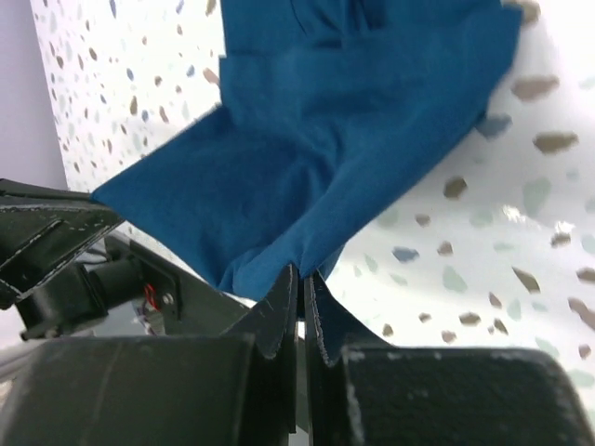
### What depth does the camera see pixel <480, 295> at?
239 millimetres

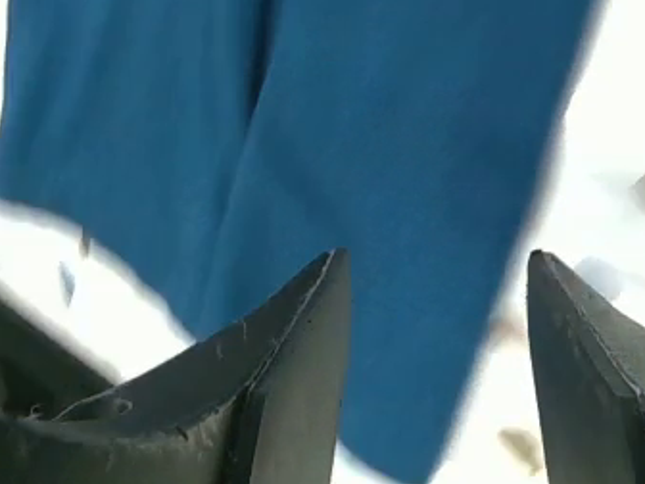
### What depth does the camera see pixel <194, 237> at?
288 millimetres

